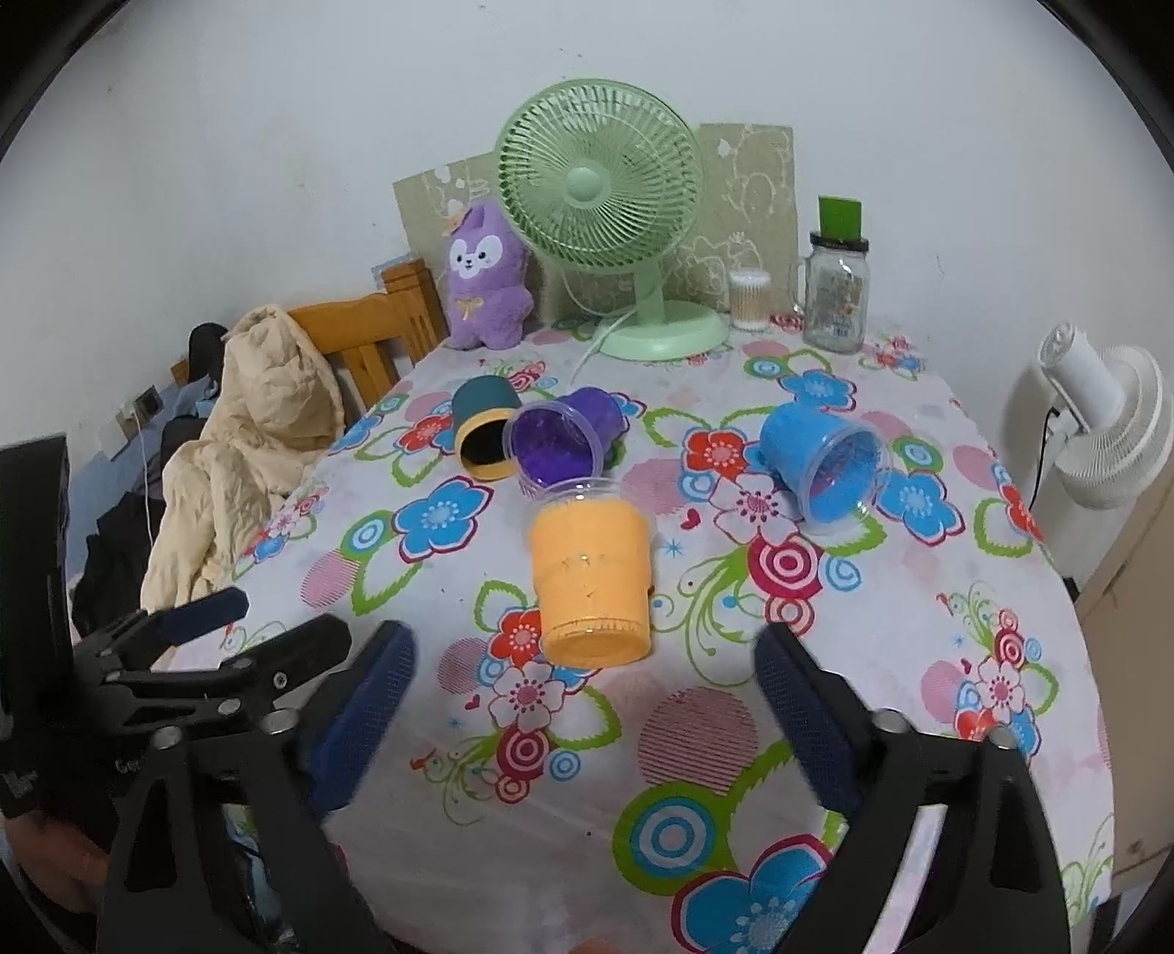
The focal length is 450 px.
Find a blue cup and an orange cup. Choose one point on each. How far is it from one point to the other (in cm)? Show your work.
Blue cup: pixel (821, 459), depth ≈ 23.6 cm
Orange cup: pixel (588, 534), depth ≈ 22.0 cm
Difference in the image plane ≈ 14.1 cm
Depth difference = 23.6 - 22.0 = 1.6 cm
Distance = √(difference in the image plane² + depth difference²) = √(14.1² + 1.6²) = 14.2 cm
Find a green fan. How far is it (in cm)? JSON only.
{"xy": [601, 177], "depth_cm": 33.6}
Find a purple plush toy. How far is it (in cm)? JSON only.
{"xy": [486, 303], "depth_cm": 56.8}
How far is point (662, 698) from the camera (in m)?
0.21
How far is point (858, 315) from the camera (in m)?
0.42
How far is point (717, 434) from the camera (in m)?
0.37
